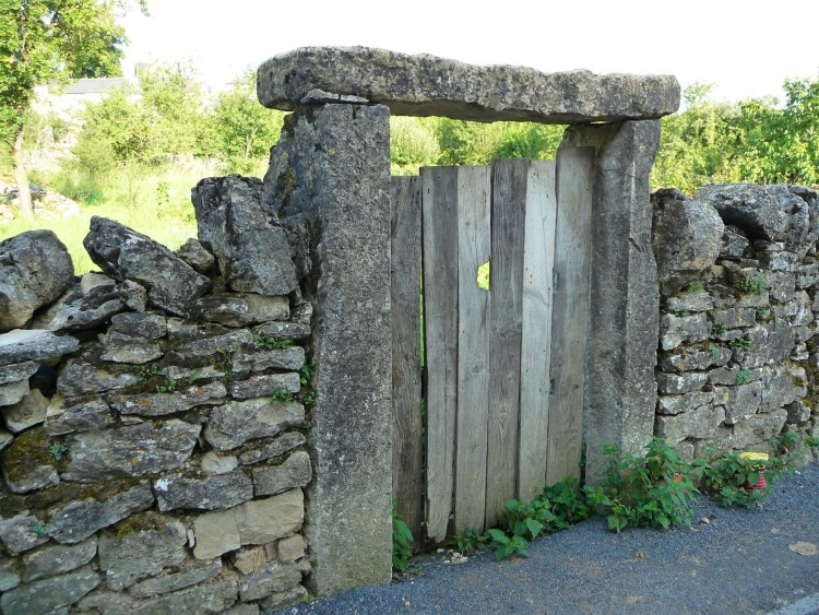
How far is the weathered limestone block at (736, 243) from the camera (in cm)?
393.2
